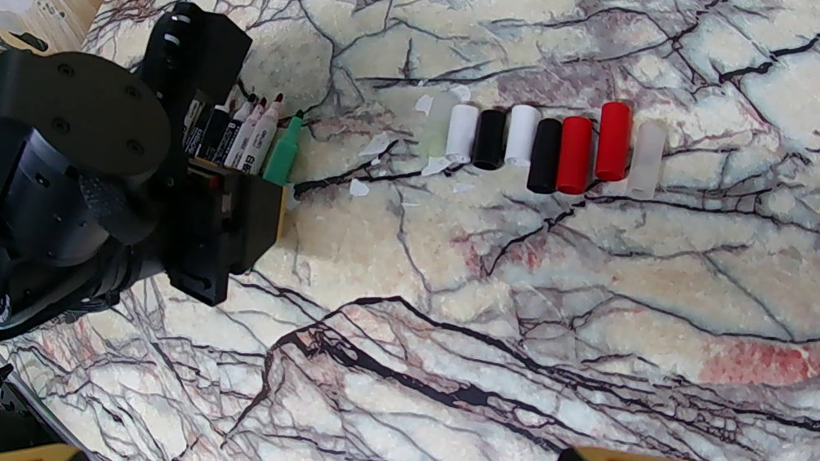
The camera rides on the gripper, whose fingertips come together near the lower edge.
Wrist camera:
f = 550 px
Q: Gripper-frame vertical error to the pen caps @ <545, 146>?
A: It's 0.024 m down.
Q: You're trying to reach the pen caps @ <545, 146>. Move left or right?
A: Right, judging by the image.
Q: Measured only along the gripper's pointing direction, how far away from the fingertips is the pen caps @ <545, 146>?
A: Around 0.189 m forward.
